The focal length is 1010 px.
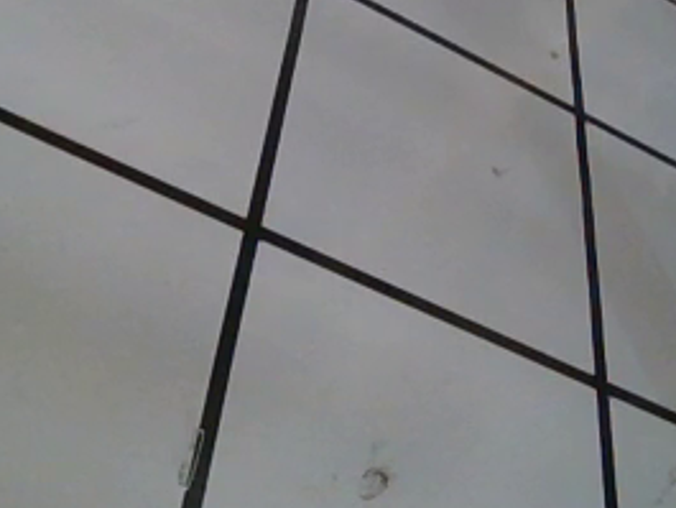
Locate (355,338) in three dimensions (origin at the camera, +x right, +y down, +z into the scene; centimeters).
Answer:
(0.4, 1.8, 23.1)

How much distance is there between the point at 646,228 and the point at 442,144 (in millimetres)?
73

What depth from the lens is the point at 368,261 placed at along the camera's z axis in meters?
0.245

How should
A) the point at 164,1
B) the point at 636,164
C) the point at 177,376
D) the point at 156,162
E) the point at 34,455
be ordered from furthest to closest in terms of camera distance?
1. the point at 636,164
2. the point at 164,1
3. the point at 156,162
4. the point at 177,376
5. the point at 34,455

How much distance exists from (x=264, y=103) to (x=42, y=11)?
59 millimetres

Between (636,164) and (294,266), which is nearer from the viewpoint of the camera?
(294,266)

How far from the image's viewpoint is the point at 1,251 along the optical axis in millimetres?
195

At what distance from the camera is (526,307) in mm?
265

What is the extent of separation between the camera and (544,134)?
310mm

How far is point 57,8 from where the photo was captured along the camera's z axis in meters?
0.235

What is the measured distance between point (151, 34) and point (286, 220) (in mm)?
59

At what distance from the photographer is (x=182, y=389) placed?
0.201m

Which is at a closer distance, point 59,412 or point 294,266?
point 59,412

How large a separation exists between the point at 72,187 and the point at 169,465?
6.2 cm

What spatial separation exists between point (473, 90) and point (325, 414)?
12.8 centimetres

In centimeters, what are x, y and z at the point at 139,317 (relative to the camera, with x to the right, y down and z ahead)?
(-4.0, 1.3, 20.4)

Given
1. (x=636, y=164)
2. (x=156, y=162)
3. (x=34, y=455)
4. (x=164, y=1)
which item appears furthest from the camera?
(x=636, y=164)

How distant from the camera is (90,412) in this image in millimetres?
189

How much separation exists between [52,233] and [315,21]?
0.114 meters

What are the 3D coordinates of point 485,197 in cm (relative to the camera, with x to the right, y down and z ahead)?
(4.0, -1.6, 27.9)

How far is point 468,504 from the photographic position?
0.733 feet

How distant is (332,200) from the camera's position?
9.83 inches

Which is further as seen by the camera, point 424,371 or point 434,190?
point 434,190
